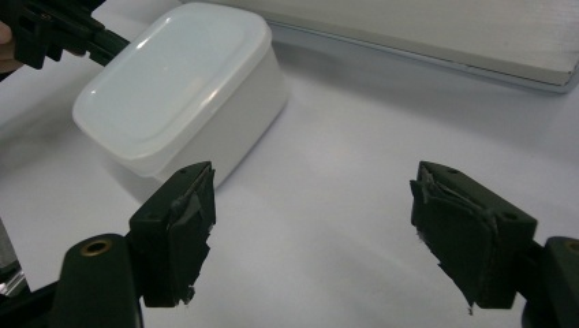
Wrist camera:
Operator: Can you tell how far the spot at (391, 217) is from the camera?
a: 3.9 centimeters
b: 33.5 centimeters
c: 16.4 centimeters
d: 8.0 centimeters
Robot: c
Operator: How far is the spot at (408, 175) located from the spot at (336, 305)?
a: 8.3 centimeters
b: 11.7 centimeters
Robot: a
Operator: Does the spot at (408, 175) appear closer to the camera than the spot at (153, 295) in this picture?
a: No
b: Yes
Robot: a
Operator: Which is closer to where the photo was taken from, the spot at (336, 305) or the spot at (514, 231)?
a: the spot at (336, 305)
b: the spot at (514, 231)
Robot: b
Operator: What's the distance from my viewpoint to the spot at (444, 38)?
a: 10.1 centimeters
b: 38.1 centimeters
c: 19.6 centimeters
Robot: c
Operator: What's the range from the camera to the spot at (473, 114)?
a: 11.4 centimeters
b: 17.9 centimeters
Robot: b
